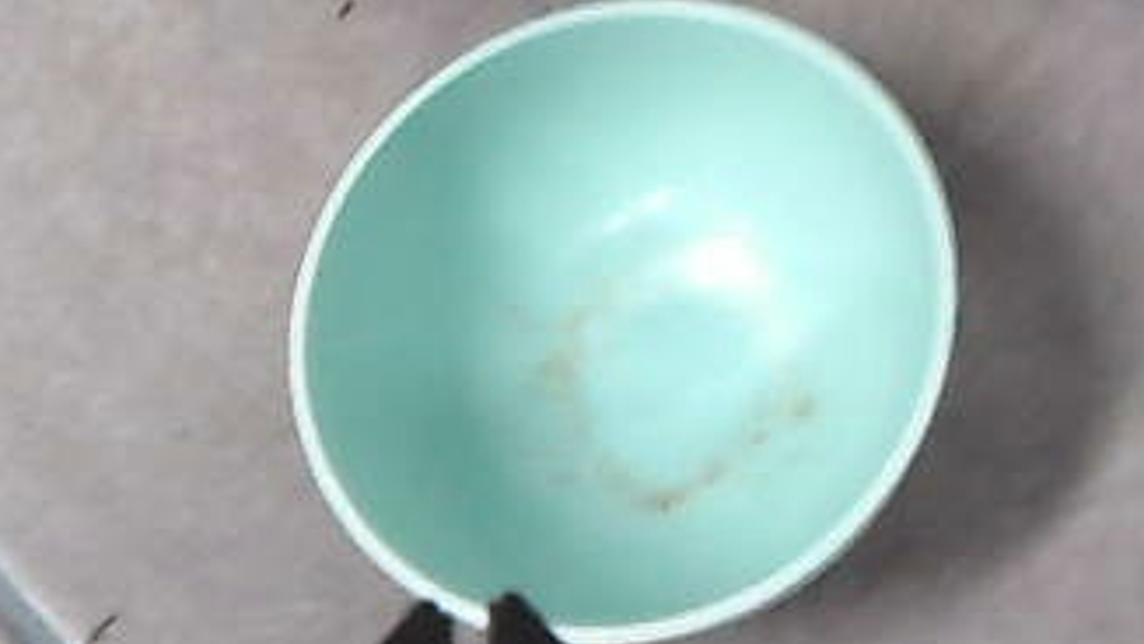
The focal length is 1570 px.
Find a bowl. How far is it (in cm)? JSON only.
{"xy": [624, 330], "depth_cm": 33.4}
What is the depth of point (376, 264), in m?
0.315
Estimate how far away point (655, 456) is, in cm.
32.1
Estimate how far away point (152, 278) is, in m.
0.381
